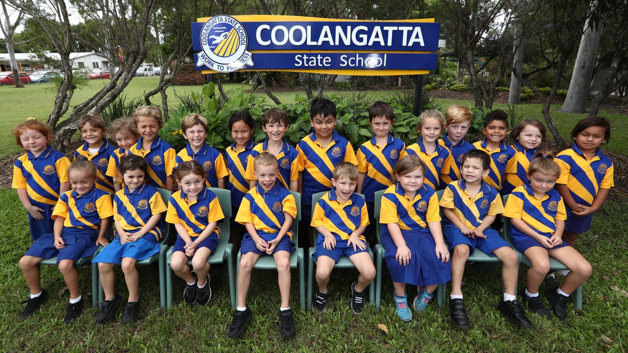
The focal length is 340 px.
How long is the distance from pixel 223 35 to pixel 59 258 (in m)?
2.79

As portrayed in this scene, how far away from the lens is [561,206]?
2598 mm

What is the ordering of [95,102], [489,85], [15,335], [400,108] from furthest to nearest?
[489,85] → [95,102] → [400,108] → [15,335]

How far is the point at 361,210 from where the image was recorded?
2639 millimetres

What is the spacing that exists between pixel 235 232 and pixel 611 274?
131 inches

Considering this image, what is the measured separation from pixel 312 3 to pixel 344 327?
7284mm

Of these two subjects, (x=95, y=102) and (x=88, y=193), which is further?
(x=95, y=102)

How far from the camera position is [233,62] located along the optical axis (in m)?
4.00

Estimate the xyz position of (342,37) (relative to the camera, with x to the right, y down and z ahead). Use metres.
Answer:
(0.32, -1.59, 3.88)

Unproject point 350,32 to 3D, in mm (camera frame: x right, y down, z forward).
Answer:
(410, -1643, 3854)

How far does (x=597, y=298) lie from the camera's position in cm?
263

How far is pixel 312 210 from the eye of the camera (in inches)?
112

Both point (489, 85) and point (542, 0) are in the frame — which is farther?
point (489, 85)

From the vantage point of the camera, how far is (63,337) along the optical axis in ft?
7.56

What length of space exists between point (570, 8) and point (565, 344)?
4.16 m

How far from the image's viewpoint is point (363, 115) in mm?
3953

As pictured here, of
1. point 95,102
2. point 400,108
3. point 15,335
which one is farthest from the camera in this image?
point 95,102

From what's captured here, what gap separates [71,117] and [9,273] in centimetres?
294

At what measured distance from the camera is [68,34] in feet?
15.1

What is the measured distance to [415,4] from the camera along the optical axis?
8.82 meters

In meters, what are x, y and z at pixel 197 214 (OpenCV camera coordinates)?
(-0.89, 0.29, 2.60)

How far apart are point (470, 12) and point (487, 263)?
509 centimetres

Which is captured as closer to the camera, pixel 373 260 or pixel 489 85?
pixel 373 260
